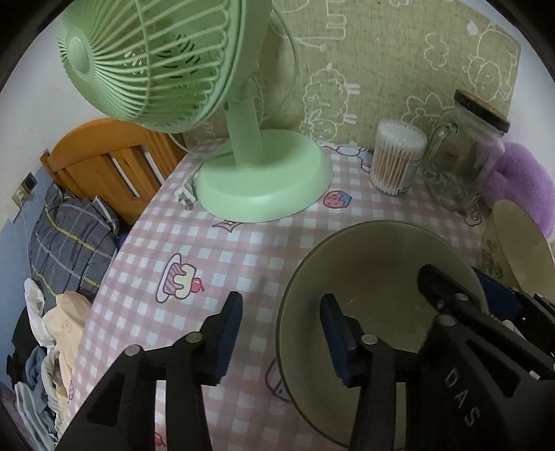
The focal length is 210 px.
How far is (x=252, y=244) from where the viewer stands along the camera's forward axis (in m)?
0.200

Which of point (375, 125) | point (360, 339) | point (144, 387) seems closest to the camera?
point (144, 387)

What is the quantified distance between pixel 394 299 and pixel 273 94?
0.293 m

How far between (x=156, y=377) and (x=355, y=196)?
0.767ft

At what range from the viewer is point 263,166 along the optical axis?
0.234 metres

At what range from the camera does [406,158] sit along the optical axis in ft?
0.579

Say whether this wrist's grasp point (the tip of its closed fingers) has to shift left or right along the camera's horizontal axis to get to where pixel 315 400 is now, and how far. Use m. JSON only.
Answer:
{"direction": "right", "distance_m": 0.019}

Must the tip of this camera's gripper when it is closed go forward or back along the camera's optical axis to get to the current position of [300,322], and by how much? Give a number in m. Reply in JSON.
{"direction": "back", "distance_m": 0.022}

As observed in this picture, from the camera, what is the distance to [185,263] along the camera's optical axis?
0.195 meters

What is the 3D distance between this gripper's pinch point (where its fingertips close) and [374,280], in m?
0.068

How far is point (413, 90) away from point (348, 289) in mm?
267

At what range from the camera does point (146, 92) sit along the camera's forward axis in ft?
0.255

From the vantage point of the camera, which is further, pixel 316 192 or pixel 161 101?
pixel 316 192

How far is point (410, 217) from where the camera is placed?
0.202 metres

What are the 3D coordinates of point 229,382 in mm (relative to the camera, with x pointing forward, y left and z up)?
(133, 38, -106)

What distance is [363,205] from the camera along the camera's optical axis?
0.215 meters

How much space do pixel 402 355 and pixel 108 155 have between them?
2.283 ft

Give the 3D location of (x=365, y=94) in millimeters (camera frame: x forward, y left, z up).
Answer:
(217, -114, 196)

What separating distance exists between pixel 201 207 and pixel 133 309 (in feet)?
0.453

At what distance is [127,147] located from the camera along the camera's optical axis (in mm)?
356

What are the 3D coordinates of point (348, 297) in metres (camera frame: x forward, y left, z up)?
(0.142, -0.049, -0.039)

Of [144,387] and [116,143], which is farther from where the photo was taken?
[116,143]

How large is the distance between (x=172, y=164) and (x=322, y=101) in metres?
0.298

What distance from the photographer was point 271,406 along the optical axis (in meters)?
0.121

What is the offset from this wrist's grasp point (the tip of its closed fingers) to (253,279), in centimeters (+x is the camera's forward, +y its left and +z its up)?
(5.0, 2.2, 0.3)

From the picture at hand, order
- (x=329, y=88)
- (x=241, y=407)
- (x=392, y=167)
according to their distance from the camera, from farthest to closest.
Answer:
(x=329, y=88)
(x=392, y=167)
(x=241, y=407)

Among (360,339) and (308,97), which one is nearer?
(360,339)
